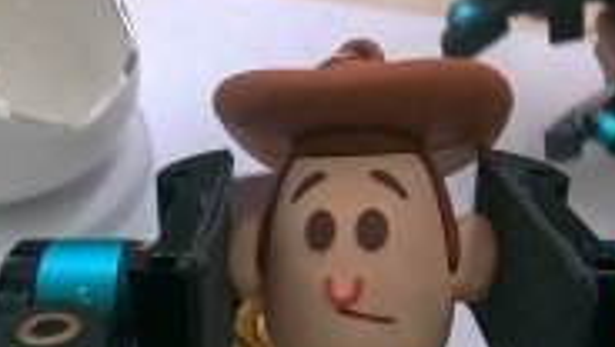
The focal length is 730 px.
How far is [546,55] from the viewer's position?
1.656 ft

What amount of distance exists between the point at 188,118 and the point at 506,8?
18.4 cm

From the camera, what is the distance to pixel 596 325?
0.256 ft

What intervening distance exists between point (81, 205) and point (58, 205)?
0.036 ft

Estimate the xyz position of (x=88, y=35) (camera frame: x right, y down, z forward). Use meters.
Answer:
(-0.111, -0.070, 0.370)

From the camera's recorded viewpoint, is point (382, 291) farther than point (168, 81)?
No

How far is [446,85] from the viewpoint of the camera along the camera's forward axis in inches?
3.61

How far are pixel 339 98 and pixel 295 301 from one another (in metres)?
0.026

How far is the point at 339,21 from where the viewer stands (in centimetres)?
51.8

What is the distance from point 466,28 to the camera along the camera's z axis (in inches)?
14.31

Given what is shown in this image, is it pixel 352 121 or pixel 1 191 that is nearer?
pixel 352 121

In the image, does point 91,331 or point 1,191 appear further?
point 1,191

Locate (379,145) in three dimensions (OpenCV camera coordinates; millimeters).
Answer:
(10, -4, 98)

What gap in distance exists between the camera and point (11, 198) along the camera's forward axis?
1.040ft

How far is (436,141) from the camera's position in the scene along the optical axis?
9.9cm

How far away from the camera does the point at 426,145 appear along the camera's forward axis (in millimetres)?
99

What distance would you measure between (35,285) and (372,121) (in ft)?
0.152

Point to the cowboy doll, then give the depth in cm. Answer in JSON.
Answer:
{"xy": [352, 305], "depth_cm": 8.9}
